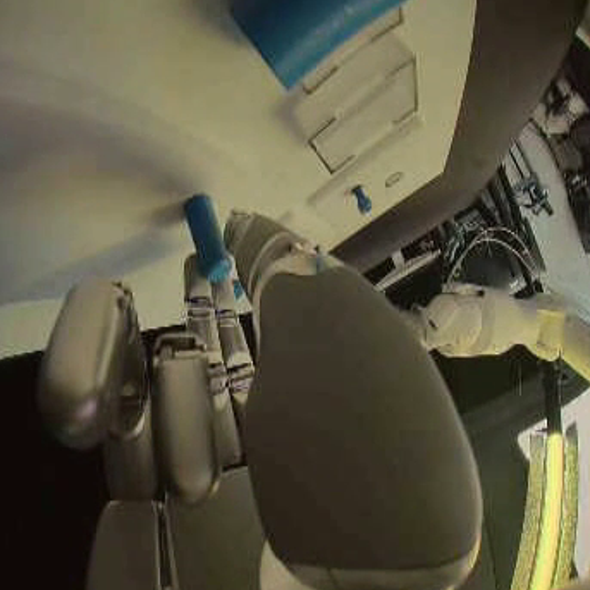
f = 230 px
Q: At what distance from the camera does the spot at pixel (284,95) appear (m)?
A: 0.103 meters, roughly.
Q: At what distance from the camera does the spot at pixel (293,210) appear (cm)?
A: I'd estimate 20.2 centimeters.
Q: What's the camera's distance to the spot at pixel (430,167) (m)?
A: 0.253 meters or so.
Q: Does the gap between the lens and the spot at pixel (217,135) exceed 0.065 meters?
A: Yes.
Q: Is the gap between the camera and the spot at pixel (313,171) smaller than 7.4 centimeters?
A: No.
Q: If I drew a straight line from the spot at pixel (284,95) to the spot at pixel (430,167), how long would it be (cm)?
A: Approximately 23.7 centimeters.
